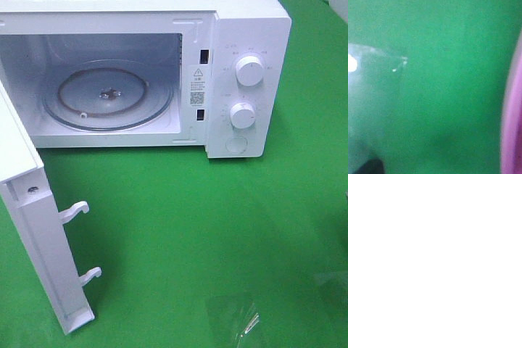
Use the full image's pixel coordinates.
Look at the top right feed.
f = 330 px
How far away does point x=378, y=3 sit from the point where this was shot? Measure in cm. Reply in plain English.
From the viewpoint of this photo, point x=378, y=3 is 10.2 centimeters away.
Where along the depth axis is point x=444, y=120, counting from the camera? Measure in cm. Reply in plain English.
Seen from the camera, point x=444, y=120 lies at a depth of 11.5 centimeters.
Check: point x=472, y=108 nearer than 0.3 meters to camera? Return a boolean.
True
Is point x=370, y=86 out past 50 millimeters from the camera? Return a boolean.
True
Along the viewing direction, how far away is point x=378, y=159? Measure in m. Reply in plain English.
The estimated depth of point x=378, y=159 from the camera is 0.116 meters.
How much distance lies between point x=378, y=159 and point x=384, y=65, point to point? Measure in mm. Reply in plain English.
From point x=378, y=159 to point x=384, y=65 it is 33 millimeters.
